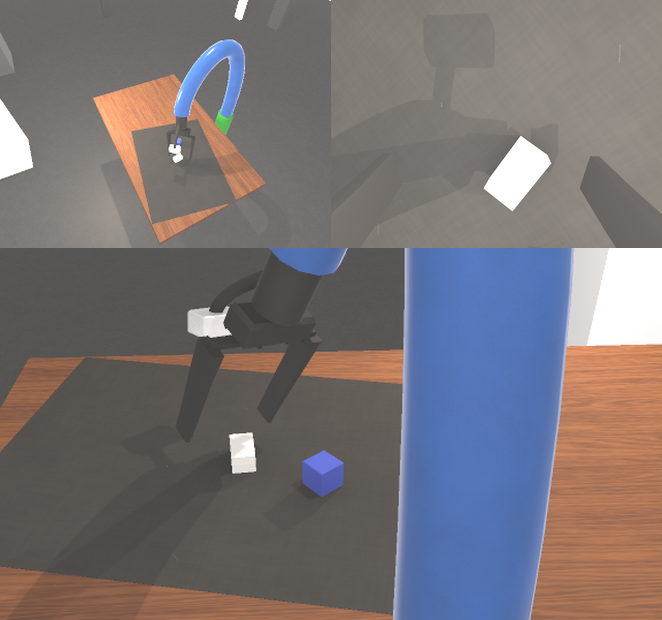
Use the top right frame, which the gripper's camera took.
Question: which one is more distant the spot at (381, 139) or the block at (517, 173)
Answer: the spot at (381, 139)

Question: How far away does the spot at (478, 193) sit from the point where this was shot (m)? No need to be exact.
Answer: Close to 0.15 m.

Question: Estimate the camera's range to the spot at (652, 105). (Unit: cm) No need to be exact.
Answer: About 12 cm.

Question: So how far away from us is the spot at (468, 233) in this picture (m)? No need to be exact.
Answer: Depth: 0.15 m.

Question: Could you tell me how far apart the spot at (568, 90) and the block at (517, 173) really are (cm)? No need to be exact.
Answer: Best guess: 7 cm.

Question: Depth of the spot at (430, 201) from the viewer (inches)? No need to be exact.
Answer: Approximately 6 in.

